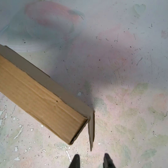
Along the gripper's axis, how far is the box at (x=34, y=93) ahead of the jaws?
6.4 centimeters or so.

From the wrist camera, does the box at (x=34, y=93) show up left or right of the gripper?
I'm going with left.

